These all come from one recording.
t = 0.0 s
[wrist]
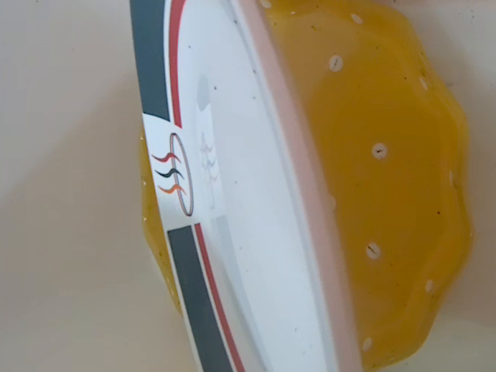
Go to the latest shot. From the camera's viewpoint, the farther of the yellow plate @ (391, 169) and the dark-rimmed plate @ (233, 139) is the yellow plate.
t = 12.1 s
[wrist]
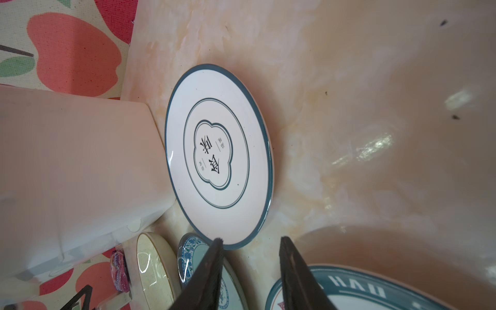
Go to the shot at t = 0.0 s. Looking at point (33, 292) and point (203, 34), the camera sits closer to point (203, 34).
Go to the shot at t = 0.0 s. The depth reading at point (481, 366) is 0.225 m.
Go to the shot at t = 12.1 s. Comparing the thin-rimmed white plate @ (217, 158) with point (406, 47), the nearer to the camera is point (406, 47).
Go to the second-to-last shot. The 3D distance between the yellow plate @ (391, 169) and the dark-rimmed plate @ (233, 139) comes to 0.086 m.
